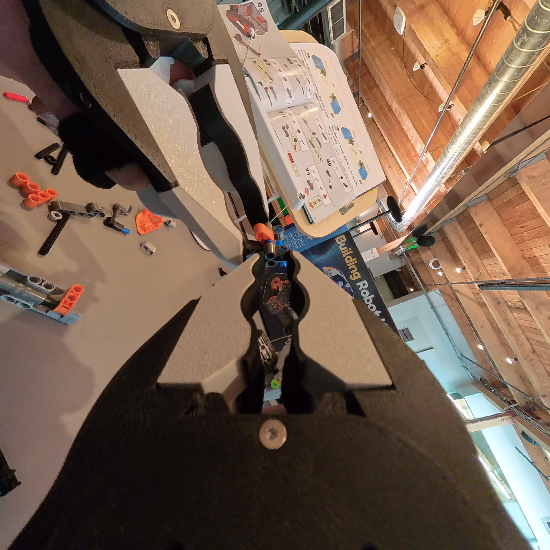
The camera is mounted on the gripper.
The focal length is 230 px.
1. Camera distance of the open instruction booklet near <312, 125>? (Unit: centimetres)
39.8
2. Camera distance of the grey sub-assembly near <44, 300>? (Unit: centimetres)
15.0
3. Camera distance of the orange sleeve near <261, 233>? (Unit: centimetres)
14.5
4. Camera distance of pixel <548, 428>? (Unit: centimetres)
424.1
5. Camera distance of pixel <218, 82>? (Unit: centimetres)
11.8
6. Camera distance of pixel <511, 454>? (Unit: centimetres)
466.3
